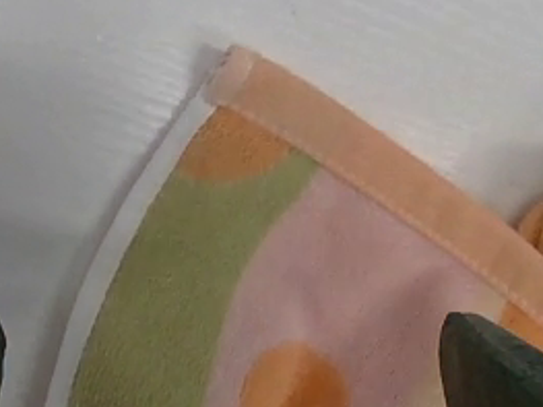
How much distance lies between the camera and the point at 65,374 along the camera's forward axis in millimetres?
192

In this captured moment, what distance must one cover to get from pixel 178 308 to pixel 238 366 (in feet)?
0.067

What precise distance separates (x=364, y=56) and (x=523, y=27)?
5.3 cm

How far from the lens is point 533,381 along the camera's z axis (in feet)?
0.348

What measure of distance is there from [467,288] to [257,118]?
0.072 metres

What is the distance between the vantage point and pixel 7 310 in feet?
0.609

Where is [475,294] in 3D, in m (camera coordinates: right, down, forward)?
(0.055, 0.025, 0.217)

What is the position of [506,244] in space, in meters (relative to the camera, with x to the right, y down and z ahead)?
(0.063, 0.011, 0.217)

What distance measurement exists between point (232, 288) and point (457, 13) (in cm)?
9.9

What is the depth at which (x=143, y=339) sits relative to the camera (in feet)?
0.633

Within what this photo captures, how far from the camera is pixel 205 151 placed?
0.655 feet

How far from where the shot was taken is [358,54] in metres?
0.216

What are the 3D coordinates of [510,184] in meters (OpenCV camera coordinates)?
(0.071, -0.005, 0.242)

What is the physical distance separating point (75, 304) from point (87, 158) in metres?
0.035

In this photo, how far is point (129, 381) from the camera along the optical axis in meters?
0.189

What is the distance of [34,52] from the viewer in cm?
18.2

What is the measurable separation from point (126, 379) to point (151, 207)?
0.041 m

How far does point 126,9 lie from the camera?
0.189 meters
